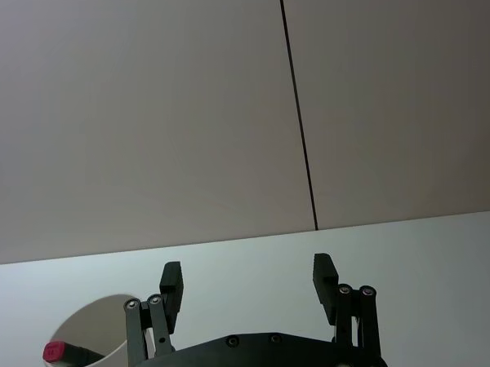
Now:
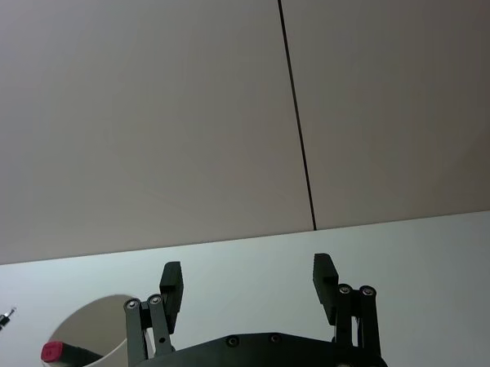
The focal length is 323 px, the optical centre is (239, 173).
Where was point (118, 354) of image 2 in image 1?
[119, 354]
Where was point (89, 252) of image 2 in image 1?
[89, 251]
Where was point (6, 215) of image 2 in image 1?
[6, 214]
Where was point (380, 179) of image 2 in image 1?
[382, 179]
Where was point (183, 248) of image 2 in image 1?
[183, 248]
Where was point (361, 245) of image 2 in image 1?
[362, 245]
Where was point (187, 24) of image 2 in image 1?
[188, 23]
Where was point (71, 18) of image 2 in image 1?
[72, 17]
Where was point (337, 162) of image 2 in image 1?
[338, 162]
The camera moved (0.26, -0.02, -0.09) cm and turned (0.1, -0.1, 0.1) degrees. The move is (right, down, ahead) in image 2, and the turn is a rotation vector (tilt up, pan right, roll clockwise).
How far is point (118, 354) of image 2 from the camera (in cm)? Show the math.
Match in image 1: (119, 354)
Lens distortion: small
With the camera's turn undone = (119, 354) rotated by (-0.1, 0.1, -0.1) degrees = (120, 355)
Disparity in x = 120 − 118 = 2 px, too small to triangulate
Depth by eye ≈ 26.8 cm
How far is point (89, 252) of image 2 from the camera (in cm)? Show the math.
Match in image 1: (89, 251)
Lens distortion: small
With the camera's turn undone = (89, 251) rotated by (-0.1, 0.1, -0.1) degrees = (90, 252)
Disparity in x = 90 − 89 = 1 px, too small to triangulate
Depth by eye ≈ 66.3 cm
